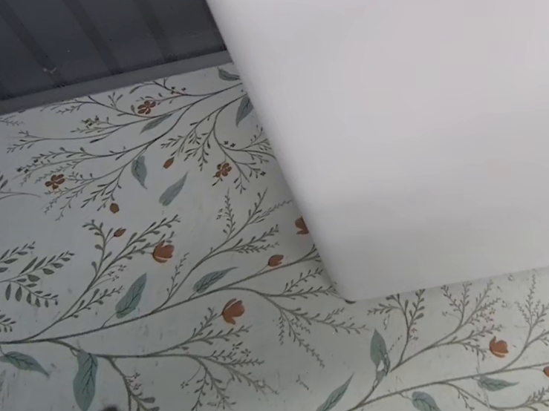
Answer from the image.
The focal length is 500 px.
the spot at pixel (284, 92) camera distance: 17.1 centimetres.
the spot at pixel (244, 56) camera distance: 16.0 centimetres.
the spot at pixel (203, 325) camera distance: 35.6 centimetres.
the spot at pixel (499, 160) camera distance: 20.3 centimetres.
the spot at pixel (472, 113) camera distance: 17.8 centimetres.
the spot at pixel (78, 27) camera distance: 50.1 centimetres.
